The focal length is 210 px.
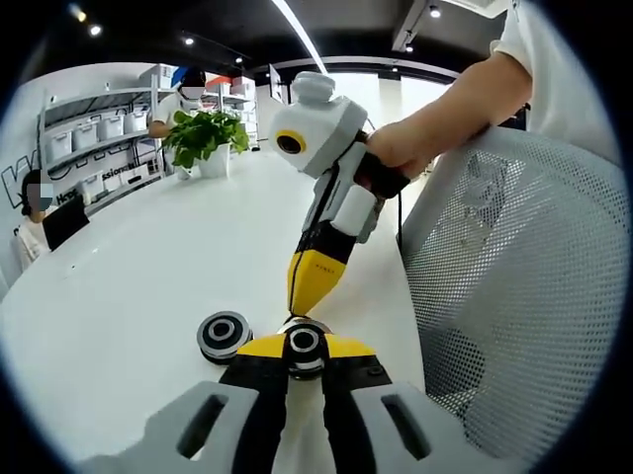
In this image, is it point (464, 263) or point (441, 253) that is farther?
point (441, 253)

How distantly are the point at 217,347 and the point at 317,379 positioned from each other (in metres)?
0.07

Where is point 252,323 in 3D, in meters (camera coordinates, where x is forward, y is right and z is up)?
(0.159, -0.049, -0.069)

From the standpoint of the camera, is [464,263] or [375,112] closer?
[464,263]

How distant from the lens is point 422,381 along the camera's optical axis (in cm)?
10.3

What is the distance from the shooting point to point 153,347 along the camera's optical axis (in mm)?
124

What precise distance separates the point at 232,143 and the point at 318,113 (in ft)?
2.33

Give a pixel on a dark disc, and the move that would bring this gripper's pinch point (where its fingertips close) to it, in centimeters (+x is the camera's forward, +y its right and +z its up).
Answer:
(225, 335), offset (1.2, -6.5, -0.9)

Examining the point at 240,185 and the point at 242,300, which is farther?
the point at 240,185

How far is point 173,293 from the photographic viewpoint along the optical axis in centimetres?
18.6

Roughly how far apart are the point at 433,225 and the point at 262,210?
0.29 m

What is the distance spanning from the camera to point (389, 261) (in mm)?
228

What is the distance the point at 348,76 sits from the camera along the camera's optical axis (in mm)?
4263

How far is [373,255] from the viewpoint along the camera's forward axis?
0.24 metres

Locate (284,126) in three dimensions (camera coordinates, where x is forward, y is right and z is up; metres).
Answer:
(0.154, -0.023, 0.094)

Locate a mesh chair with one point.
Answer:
(514, 297)

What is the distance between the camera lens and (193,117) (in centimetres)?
64.3

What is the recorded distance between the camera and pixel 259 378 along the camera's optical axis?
0.07 m
